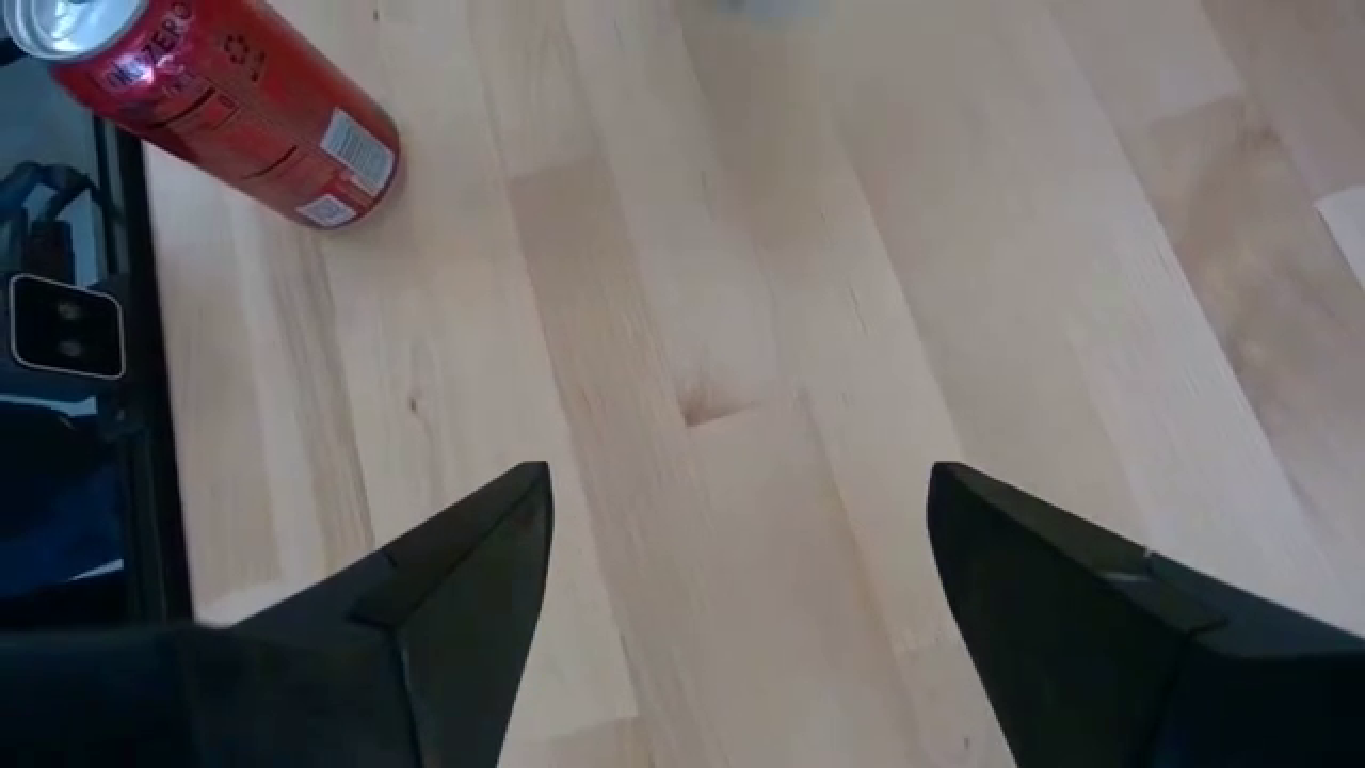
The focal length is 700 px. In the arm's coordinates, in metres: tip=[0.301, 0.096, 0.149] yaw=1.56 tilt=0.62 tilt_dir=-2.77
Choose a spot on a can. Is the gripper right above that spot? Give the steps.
Can: at (197, 71)
Where the gripper would land: (818, 519)
Gap right in the picture ~ -0.180 m
Gap up in the picture ~ 0.137 m
Picture right, in the arm's axes = (cos(yaw), sin(yaw)) = (cos(1.56), sin(1.56)) = (0.011, 1.000)
Picture up, in the arm's axes = (-sin(yaw), cos(yaw)) = (-1.000, 0.011)
Move = gap right * picture right + gap up * picture up = -0.180 * (0.011, 1.000) + 0.137 * (-1.000, 0.011) = (-0.139, -0.178) m
New position = tip + move = (0.301, 0.096) + (-0.139, -0.178) = (0.162, -0.082) m
Length of the move = sqrt((-0.139)**2 + (-0.178)**2) = 0.226 m
Lined up (within 0.02 m)? 0.226 >= 0.02, so no
